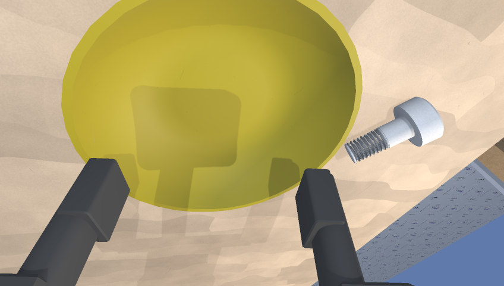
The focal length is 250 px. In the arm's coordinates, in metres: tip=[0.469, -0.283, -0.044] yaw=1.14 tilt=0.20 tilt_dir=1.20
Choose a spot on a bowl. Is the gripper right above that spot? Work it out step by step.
Bowl: pixel (212, 97)
Going straight down, the gripper lands at: (206, 113)
Gap right in the picture ≈ 0.003 m
Gap up in the picture ≈ 0.010 m
Picture right, in the arm's axes = (cos(yaw), sin(yaw)) = (cos(1.14), sin(1.14)) = (0.418, 0.909)
Picture up, in the arm's axes = (-sin(yaw), cos(yaw)) = (-0.909, 0.418)
Move = gap right × picture right + gap up × picture up = 0.003 × (0.418, 0.909) + 0.010 × (-0.909, 0.418) = (-0.008, 0.007) m
Target = tip + move = (0.469, -0.283) + (-0.008, 0.007) = (0.461, -0.276) m
Length of the move = √((-0.008)² + 0.007²) = 0.011 m
Lined up (within 0.02 m)? 0.011 < 0.02, so yes
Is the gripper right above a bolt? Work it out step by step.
Bolt: pixel (407, 126)
Going straight down, the gripper lands at: (206, 113)
Gap right in the picture ≈ 0.125 m
Gap up in the picture ≈ -0.006 m
Picture right, in the arm's axes = (cos(yaw), sin(yaw)) = (cos(1.14), sin(1.14)) = (0.418, 0.909)
Picture up, in the arm's axes = (-sin(yaw), cos(yaw)) = (-0.909, 0.418)
Move = gap right × picture right + gap up × picture up = 0.125 × (0.418, 0.909) + (-0.006) × (-0.909, 0.418) = (0.058, 0.111) m
Target = tip + move = (0.469, -0.283) + (0.058, 0.111) = (0.527, -0.172) m
Length of the move = √(0.058² + 0.111²) = 0.125 m
Lined up (within 0.02 m)? 0.125 ≥ 0.02, so no
